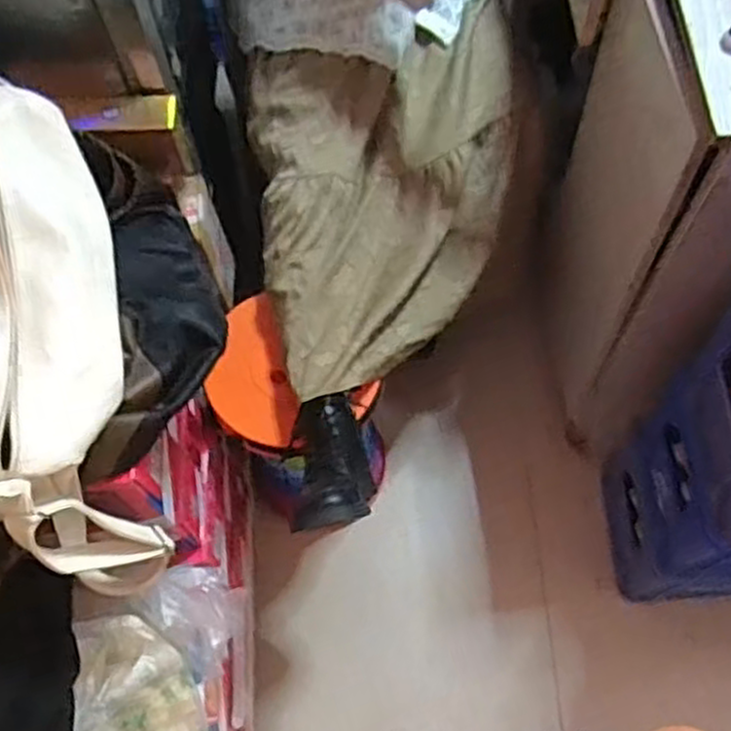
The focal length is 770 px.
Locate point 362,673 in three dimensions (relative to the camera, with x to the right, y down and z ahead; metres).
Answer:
(-0.003, 0.537, 1.294)

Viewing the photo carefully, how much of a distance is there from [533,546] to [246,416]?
635 mm

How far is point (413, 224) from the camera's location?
1109 millimetres

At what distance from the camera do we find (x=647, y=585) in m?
1.199

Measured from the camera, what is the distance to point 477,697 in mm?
1257

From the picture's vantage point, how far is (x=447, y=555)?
53.92 inches

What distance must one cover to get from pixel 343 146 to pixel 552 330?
55.8 cm

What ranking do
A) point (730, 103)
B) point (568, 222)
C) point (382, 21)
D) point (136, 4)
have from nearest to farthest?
point (730, 103) < point (136, 4) < point (382, 21) < point (568, 222)

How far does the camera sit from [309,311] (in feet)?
3.296

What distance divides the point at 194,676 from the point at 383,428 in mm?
632

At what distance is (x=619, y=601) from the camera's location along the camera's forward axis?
1.316 meters

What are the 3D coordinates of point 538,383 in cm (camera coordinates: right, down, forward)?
(33.2, 3.8, 144.3)

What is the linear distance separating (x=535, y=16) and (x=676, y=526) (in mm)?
1036

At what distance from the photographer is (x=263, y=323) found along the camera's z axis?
3.561ft

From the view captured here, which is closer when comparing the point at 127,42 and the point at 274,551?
the point at 127,42

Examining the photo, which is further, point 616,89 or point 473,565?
point 473,565

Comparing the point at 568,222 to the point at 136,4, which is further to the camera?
the point at 568,222

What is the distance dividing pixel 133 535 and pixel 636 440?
2.524 ft

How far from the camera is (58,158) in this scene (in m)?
0.736

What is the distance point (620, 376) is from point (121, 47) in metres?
0.775

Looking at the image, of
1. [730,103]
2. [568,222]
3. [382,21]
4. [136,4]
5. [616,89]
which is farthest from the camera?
[568,222]

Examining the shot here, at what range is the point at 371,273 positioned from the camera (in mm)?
1073

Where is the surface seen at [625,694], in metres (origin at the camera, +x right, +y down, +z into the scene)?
(0.449, 0.568, 1.245)
